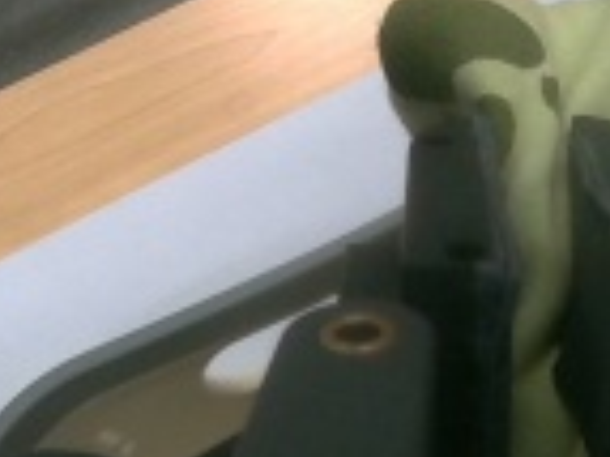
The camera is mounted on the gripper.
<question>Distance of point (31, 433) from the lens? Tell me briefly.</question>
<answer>201 mm, roughly.</answer>
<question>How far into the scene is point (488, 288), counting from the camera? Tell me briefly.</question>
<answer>I'd say 85 mm.</answer>
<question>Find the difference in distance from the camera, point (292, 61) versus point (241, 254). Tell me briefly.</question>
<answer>Something like 72 mm.</answer>
